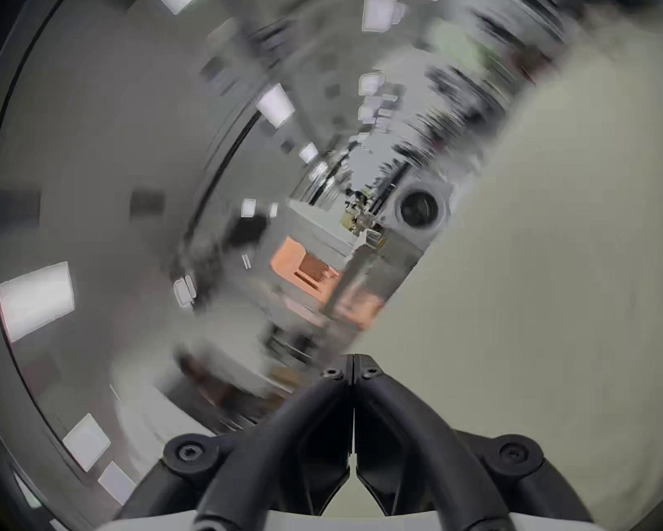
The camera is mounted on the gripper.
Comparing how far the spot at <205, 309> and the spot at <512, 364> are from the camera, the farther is the spot at <205, 309>.
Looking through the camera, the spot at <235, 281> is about 6.9 m away.
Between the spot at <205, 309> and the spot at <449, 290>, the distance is 7.1 m.
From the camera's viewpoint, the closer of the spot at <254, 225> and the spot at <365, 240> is the spot at <365, 240>.
